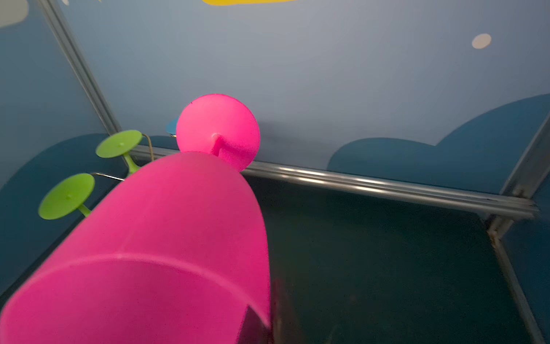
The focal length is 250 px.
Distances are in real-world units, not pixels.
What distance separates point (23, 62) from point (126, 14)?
0.32 m

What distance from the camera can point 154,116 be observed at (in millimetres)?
794

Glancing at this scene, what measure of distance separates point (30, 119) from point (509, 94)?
1153 mm

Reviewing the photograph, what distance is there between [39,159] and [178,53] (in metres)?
0.52

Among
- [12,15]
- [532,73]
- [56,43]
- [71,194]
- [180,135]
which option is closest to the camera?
[180,135]

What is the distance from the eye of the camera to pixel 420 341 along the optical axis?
48.4cm

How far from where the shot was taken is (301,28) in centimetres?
50.3

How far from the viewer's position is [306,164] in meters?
0.74

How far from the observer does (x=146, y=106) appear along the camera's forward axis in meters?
0.78

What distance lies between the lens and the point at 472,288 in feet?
1.77

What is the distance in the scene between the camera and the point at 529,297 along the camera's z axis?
1.772ft

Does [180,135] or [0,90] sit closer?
[180,135]

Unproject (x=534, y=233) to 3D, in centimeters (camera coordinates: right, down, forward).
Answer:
(54.4, 11.8, 55.1)

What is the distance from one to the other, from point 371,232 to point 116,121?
91.0 cm

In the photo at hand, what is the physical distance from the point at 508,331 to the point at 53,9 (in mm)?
1260

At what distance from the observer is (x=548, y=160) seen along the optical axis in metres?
0.51

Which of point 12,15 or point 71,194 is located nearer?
point 71,194

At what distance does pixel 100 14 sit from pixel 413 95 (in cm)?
80.7

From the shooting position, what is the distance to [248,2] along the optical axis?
497 millimetres

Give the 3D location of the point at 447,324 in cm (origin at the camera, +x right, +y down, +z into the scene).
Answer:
(32.1, 26.5, 49.8)

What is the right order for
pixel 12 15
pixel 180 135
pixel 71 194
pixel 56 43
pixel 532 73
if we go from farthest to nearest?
pixel 56 43 > pixel 12 15 > pixel 532 73 > pixel 71 194 > pixel 180 135

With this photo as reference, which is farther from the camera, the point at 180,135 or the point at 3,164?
the point at 3,164

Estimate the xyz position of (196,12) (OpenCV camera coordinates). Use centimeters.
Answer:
(-18.2, -34.9, 53.8)
